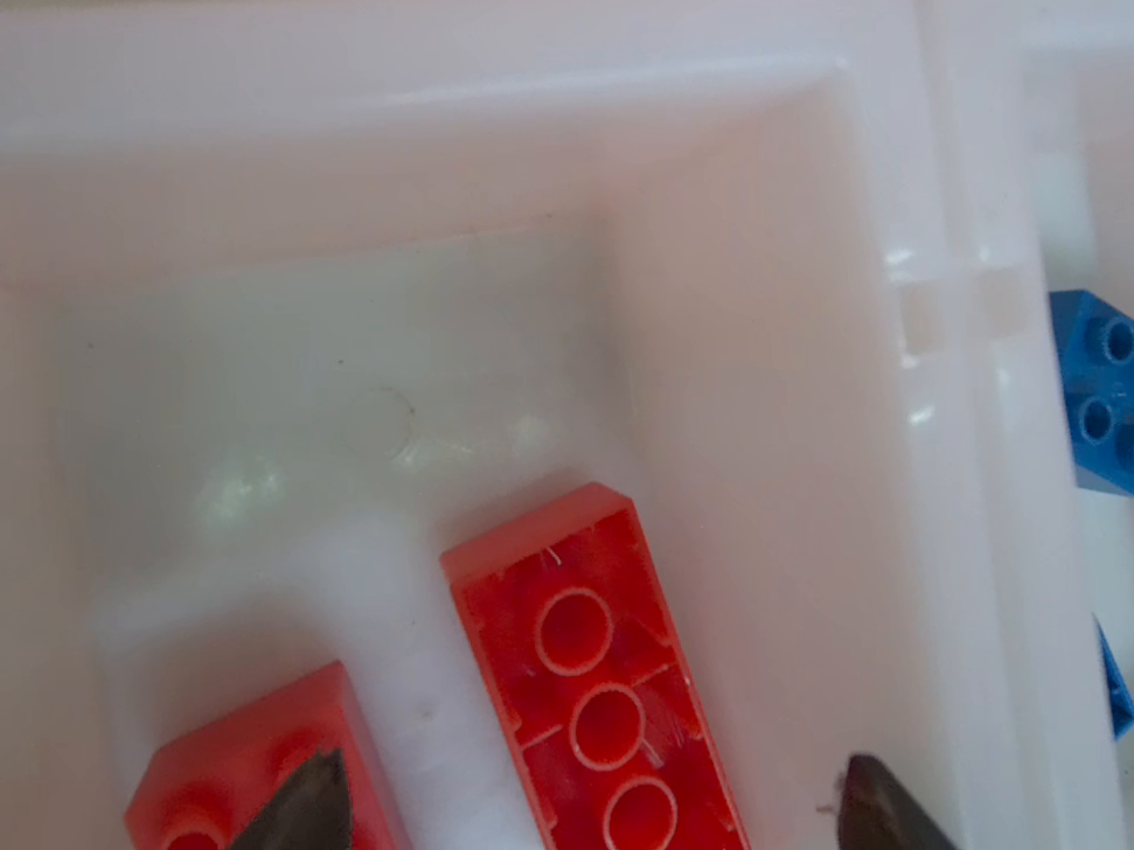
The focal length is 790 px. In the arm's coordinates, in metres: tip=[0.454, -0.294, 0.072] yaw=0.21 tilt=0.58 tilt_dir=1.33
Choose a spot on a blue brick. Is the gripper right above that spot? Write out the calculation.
Blue brick: at (1127, 376)
Going straight down, the gripper lands at: (531, 697)
Error right in the image ~ 0.128 m
Error up in the image ~ 0.048 m
Image right, in the arm's axes = (cos(yaw), sin(yaw)) = (cos(0.21), sin(0.21)) = (0.978, 0.208)
Image up, in the arm's axes = (-sin(yaw), cos(yaw)) = (-0.208, 0.978)
Move = error right * image right + error up * image up = 0.128 * (0.978, 0.208) + 0.048 * (-0.208, 0.978) = (0.115, 0.074) m
Target = tip + move = (0.454, -0.294) + (0.115, 0.074) = (0.569, -0.220) m
Length of the move = sqrt(0.115**2 + 0.074**2) = 0.137 m
Lined up (within 0.02 m)? 0.137 >= 0.02, so no
